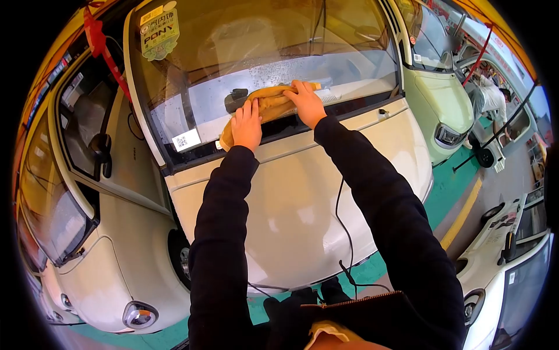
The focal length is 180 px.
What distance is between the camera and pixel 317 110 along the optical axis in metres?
0.415

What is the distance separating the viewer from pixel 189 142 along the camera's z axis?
492 mm

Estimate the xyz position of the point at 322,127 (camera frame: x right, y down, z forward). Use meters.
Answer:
(0.083, -0.135, 0.382)

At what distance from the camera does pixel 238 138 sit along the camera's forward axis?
41.5 centimetres

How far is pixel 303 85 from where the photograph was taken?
16.03 inches

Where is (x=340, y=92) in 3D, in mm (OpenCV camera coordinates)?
(213, -369, 604)

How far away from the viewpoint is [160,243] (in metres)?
0.793

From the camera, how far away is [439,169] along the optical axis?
1.462 m

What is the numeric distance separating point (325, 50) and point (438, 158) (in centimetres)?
118.9

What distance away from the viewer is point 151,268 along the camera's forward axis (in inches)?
26.46

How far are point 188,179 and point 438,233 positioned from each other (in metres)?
2.500

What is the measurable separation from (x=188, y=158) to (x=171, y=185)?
4.49 inches

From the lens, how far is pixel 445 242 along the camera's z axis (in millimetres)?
1271

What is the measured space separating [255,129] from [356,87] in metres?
0.497

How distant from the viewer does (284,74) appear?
18.33 inches

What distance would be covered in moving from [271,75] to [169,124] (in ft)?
1.780

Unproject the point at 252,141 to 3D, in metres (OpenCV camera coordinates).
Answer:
(-0.079, -0.112, 0.420)
